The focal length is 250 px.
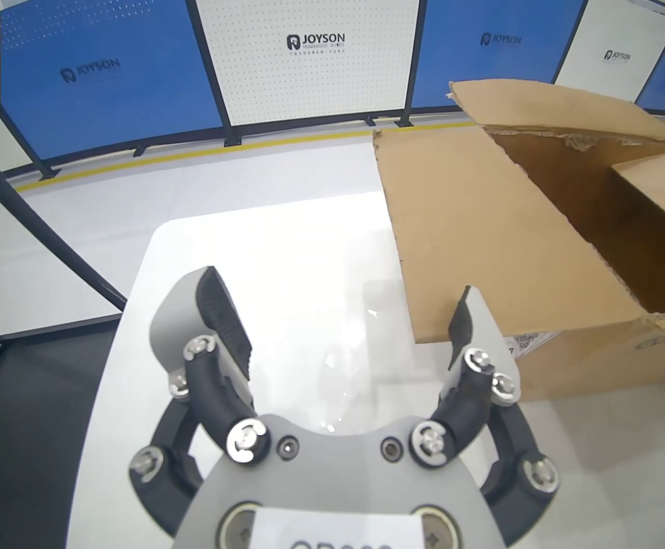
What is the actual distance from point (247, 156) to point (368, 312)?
195.5 cm

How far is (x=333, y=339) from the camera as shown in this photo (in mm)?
280

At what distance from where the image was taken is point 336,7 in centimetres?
155.5

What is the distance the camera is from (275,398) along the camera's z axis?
24.2cm

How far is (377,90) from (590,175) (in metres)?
2.24

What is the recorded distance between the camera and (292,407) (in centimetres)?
23.7

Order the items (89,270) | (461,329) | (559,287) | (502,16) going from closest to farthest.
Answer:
(461,329) → (559,287) → (89,270) → (502,16)

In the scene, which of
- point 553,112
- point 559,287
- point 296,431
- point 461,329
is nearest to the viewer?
point 296,431

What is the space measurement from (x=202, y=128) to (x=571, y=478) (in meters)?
2.54

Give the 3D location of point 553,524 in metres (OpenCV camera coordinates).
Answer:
(0.172, 0.201, 0.170)

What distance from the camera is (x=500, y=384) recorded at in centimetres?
7.9

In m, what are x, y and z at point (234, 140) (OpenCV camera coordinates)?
(-0.864, -1.114, 2.005)

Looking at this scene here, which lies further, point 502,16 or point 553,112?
point 502,16

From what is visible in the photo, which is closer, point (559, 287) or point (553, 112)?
point (559, 287)

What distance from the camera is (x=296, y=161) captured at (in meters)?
1.78

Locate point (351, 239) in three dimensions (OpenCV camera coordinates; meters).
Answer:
(0.020, -0.053, 0.377)

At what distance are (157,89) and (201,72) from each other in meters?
0.34

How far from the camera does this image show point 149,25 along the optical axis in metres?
1.38

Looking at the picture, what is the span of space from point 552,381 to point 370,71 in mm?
2411

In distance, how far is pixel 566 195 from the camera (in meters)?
0.31

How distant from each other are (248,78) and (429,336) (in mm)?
2299

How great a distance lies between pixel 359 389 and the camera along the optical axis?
0.25m

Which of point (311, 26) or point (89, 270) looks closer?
point (89, 270)
